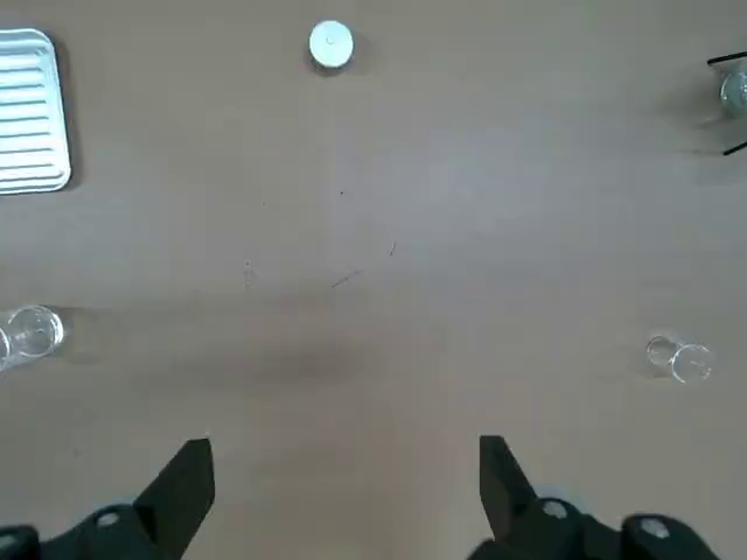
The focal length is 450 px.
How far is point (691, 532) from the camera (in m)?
0.09
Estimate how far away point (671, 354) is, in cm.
60.6
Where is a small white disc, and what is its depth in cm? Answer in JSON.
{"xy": [330, 41], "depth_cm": 53.1}
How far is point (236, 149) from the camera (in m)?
0.58
